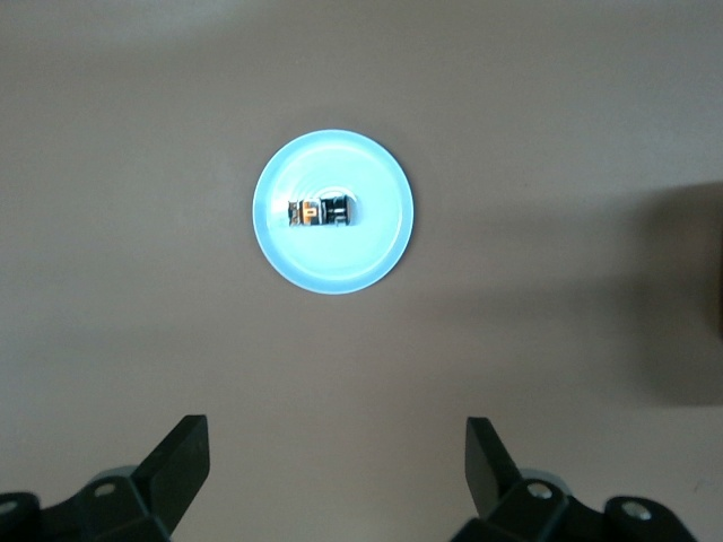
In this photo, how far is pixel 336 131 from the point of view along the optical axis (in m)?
0.486

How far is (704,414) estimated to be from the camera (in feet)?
1.679

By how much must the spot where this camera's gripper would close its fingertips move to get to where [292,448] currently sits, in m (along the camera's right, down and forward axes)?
(-0.085, 0.163, 0.405)

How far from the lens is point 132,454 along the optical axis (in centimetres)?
59.3

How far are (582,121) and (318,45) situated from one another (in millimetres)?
305

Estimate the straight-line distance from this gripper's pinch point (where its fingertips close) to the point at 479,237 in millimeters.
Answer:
385

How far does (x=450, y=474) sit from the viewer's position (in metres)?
0.553

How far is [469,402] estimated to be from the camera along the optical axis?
537 millimetres

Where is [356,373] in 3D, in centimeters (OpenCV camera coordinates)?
(-1.1, 12.1, 54.5)

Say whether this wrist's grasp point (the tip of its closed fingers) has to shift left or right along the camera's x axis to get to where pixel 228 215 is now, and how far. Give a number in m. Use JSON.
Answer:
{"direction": "left", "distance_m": 0.155}

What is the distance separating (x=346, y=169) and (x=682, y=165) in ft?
1.212

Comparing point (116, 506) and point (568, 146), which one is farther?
point (568, 146)

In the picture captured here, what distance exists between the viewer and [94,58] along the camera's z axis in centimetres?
51.8

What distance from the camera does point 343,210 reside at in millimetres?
493

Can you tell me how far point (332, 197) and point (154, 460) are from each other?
1.350 feet

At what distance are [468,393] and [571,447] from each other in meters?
0.143

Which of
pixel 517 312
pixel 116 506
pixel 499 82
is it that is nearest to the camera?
pixel 116 506

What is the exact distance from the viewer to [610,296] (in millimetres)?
502

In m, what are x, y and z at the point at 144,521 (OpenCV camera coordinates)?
(-0.044, 0.049, 0.087)

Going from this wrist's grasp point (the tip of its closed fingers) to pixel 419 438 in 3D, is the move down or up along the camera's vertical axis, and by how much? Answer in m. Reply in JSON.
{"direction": "down", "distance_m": 0.143}

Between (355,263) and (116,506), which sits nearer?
(116,506)

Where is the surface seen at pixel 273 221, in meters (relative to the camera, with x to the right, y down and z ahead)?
(-0.107, -0.064, 0.516)

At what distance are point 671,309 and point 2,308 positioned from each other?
0.838 meters

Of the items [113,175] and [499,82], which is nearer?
[499,82]

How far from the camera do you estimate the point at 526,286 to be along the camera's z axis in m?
0.509

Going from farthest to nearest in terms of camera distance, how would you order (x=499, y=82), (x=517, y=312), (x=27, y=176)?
(x=27, y=176) > (x=517, y=312) > (x=499, y=82)

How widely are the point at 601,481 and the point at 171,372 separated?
56.1 cm
